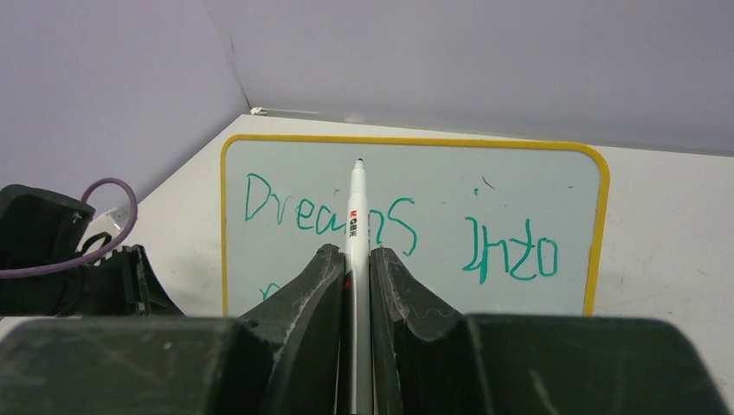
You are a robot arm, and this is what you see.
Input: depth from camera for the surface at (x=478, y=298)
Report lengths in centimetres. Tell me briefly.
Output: Roughly 30.2 cm.
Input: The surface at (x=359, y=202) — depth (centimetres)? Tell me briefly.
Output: It's about 16.8 cm away.
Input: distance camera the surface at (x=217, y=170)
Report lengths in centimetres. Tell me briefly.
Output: The camera is 79.5 cm from the surface at (x=217, y=170).
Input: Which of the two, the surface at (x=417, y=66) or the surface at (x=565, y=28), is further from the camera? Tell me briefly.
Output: The surface at (x=417, y=66).
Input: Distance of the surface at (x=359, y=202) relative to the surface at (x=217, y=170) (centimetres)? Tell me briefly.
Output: ~70.3 cm
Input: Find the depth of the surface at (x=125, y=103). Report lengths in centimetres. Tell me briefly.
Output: I'd say 71.3 cm.
